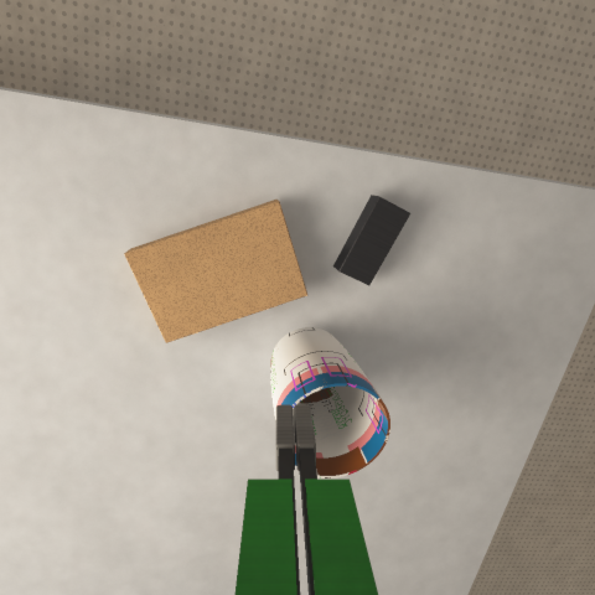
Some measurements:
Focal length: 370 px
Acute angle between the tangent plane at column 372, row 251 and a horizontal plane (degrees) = 0
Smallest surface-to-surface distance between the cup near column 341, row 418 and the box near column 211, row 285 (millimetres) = 35
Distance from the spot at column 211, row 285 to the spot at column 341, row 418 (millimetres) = 162
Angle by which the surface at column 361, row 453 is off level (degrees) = 90
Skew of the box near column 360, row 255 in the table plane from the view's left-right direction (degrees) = 63
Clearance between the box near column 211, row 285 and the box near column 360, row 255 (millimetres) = 31
